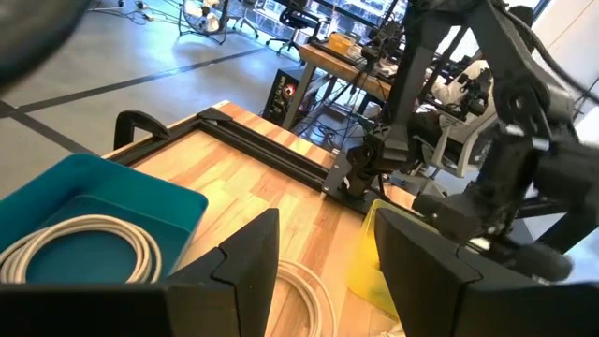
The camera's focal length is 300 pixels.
Looking at the spot at <23, 203> and the spot at <330, 107>, the camera sits closer to the spot at <23, 203>.
Seen from the camera, the spot at <259, 77> lies at a depth of 373.9 cm.
The spot at <534, 171> has a depth from the camera of 34.3 cm.
